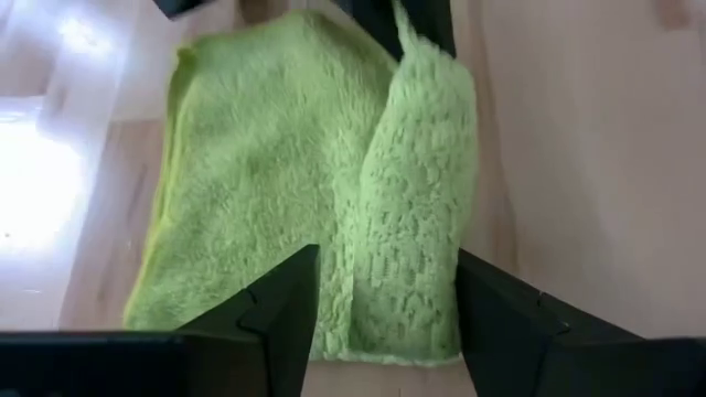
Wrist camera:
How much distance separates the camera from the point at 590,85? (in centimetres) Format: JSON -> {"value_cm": 13.7}
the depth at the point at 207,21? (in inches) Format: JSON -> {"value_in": 6.7}
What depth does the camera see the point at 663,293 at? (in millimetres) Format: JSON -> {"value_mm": 116}
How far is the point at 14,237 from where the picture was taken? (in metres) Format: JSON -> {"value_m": 0.154}
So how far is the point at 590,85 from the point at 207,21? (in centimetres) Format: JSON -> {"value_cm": 17.1}
